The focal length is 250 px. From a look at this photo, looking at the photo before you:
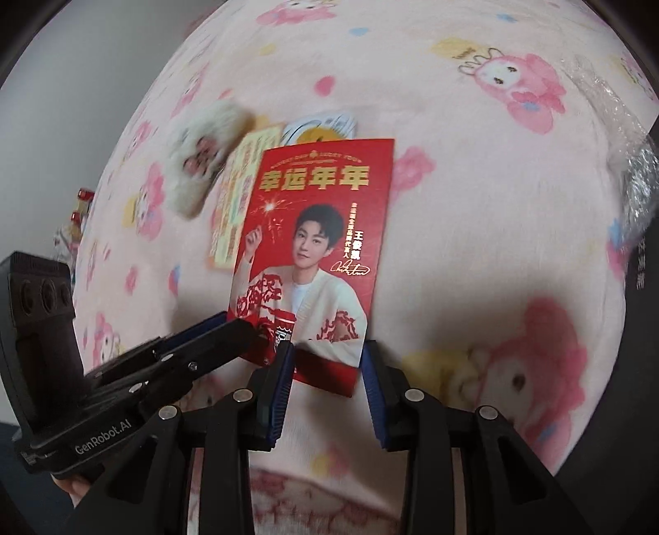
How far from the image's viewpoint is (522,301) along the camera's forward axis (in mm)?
85

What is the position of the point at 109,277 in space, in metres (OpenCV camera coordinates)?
(-0.282, -0.005, 0.242)

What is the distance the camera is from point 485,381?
88mm

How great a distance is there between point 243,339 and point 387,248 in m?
0.086

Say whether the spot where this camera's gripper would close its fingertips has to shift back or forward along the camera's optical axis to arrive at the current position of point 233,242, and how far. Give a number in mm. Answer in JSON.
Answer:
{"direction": "forward", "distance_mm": 32}

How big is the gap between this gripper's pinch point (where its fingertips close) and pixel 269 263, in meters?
0.059

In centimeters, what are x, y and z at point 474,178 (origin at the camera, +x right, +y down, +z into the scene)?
(7.1, -4.9, 9.9)

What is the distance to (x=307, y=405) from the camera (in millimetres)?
125

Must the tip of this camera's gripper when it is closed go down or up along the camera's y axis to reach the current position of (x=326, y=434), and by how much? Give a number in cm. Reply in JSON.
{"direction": "down", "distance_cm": 4.5}

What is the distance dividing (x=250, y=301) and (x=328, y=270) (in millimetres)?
53

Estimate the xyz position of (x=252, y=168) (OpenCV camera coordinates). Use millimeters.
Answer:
(-52, -80, 161)

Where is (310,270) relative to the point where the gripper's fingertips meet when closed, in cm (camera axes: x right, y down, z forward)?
(-0.9, -4.2, 0.2)

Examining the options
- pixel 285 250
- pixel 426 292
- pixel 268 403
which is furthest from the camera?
pixel 285 250

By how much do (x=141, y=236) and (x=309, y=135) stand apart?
0.209 metres

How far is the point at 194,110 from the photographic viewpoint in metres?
0.198

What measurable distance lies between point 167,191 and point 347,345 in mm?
189

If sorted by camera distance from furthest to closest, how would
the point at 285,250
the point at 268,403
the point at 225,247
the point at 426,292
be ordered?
the point at 225,247
the point at 285,250
the point at 426,292
the point at 268,403

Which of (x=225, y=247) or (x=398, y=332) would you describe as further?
(x=225, y=247)

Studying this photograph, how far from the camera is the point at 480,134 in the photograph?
9.9 cm

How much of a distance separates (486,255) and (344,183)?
0.262 feet

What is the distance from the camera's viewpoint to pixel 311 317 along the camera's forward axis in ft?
0.420

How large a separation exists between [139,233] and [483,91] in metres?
0.332

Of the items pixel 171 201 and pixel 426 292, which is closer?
pixel 426 292

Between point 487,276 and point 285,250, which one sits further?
point 285,250

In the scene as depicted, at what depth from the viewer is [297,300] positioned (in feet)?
0.435

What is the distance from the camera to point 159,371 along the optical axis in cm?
8.9

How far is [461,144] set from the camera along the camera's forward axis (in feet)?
0.337
